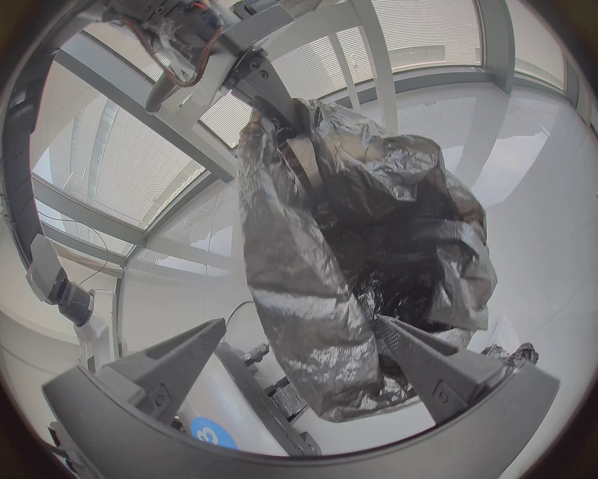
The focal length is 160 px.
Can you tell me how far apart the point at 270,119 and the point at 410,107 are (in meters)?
0.668

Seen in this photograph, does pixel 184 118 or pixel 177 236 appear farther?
pixel 177 236

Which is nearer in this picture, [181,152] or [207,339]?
[207,339]

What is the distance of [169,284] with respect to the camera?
0.772m

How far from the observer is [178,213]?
39.82 inches

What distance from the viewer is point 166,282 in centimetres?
79.9

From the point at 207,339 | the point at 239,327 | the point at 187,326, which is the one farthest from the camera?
the point at 187,326

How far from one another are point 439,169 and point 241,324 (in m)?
0.564

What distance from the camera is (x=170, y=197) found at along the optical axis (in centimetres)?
96.7

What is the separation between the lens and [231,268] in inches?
21.76

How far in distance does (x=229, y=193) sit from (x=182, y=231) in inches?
17.82

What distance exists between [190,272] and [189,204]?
0.513 meters

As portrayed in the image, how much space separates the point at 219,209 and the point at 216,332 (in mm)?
762

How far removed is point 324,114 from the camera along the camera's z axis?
0.397 feet

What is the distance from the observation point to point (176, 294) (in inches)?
27.50

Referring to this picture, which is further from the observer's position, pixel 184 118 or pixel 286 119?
pixel 184 118

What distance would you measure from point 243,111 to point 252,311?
2.679ft

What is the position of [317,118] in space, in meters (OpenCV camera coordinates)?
(0.016, -0.106, 0.120)

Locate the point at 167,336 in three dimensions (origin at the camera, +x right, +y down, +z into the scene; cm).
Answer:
(-71.5, 52.4, 64.8)

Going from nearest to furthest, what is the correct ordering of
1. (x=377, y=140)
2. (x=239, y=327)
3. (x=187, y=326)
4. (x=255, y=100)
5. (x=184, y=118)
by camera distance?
(x=255, y=100)
(x=377, y=140)
(x=184, y=118)
(x=239, y=327)
(x=187, y=326)

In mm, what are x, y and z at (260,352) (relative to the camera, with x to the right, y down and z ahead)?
(-80, 239, 298)

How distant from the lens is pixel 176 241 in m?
0.886

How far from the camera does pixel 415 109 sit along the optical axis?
40.5 cm
